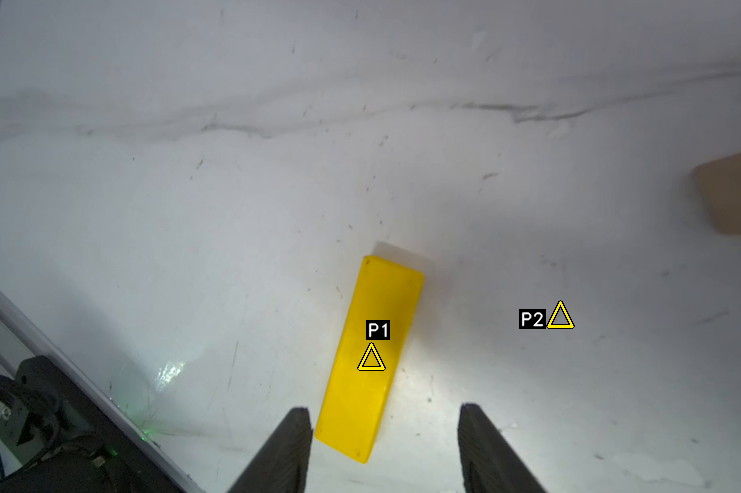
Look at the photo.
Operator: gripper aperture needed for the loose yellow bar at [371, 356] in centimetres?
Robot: 3.1 centimeters.
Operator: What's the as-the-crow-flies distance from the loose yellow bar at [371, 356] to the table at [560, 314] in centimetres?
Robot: 9.1 centimeters.
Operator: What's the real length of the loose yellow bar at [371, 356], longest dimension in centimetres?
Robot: 9.4 centimeters.
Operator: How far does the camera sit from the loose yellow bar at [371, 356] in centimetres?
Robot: 14.7 centimeters.
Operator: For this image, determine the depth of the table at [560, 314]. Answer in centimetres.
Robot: 13.9 centimeters.
